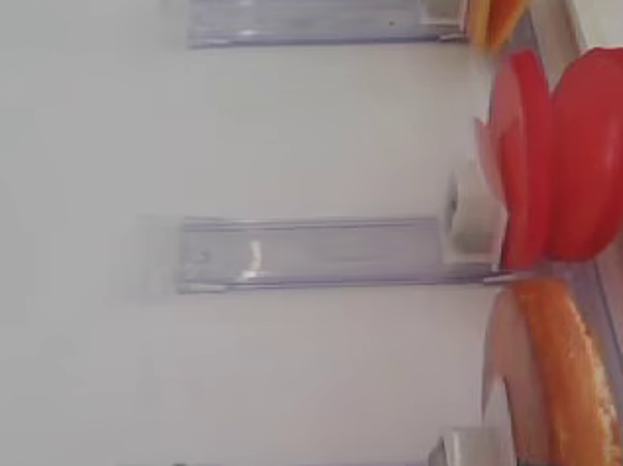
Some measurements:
When you look at this picture and think about how far things are from the camera, which would you say is nearer, pixel x=563, y=276 or pixel x=158, y=140? Pixel x=563, y=276.
Along the viewing direction, how far away is pixel x=366, y=461? 336 mm.
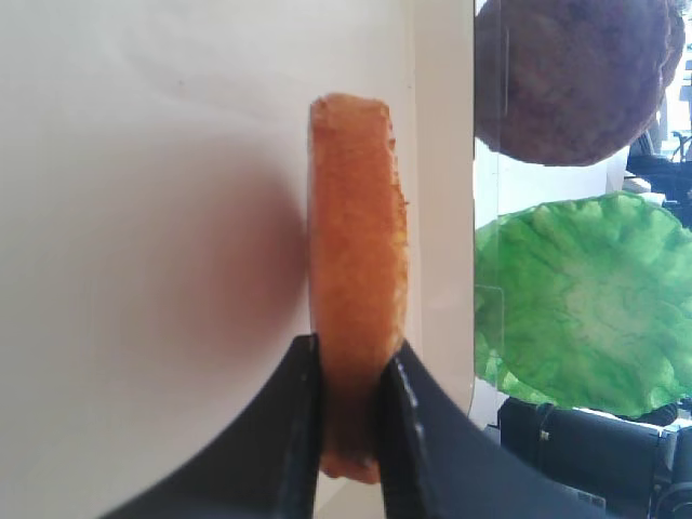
When you look at this picture and think about how far things are from the camera, which would you say is nearer, pixel x=648, y=496 or pixel x=248, y=147? Pixel x=248, y=147.
Along the viewing direction, how far away is pixel x=622, y=242? 257 mm.
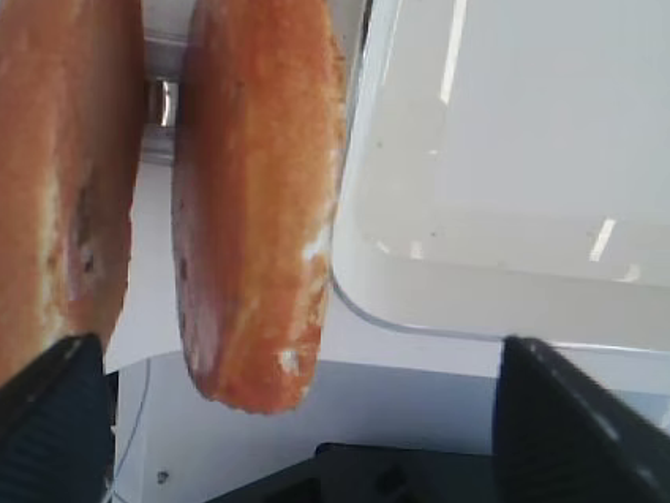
When you look at this picture and think about how far things are from the camera, which would you say is nearer, pixel x=419, y=109 or pixel x=84, y=475? Pixel x=84, y=475.
Along the viewing direction, how far away is pixel x=271, y=359? 140 mm.
